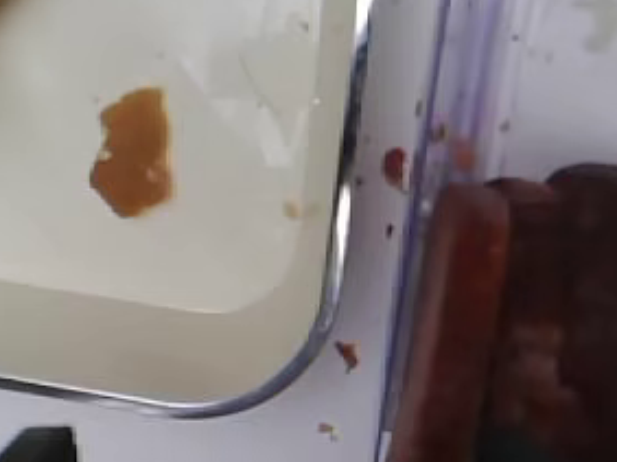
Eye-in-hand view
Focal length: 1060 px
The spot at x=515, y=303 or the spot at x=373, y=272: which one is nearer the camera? spot at x=515, y=303
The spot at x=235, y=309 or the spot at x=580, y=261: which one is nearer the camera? spot at x=580, y=261
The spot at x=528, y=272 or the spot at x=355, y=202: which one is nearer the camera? spot at x=528, y=272
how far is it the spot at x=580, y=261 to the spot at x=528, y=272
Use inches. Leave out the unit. 0.3
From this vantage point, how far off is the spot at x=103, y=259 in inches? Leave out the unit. 8.5
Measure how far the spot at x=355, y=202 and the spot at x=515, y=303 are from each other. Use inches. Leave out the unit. 2.4
